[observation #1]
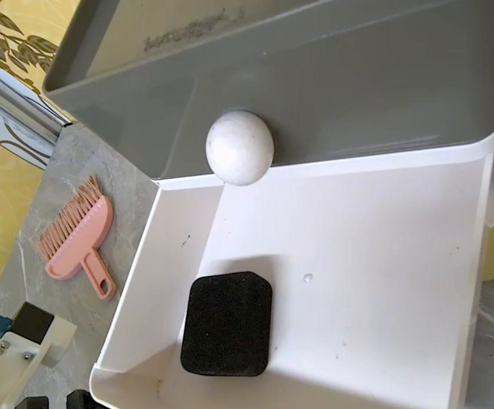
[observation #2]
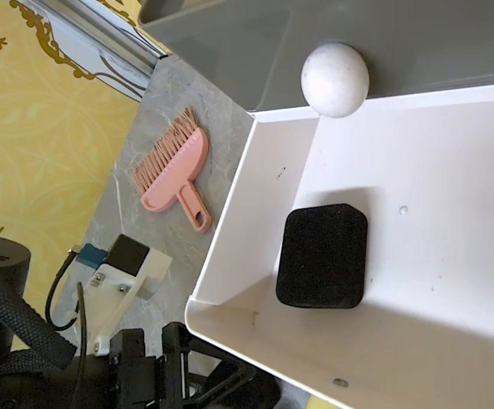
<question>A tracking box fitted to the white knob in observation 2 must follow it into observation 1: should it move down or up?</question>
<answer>Down</answer>
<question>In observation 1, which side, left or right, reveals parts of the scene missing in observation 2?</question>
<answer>Right</answer>
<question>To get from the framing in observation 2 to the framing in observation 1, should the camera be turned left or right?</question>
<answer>Right</answer>
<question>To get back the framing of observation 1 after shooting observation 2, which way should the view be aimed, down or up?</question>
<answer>Up</answer>
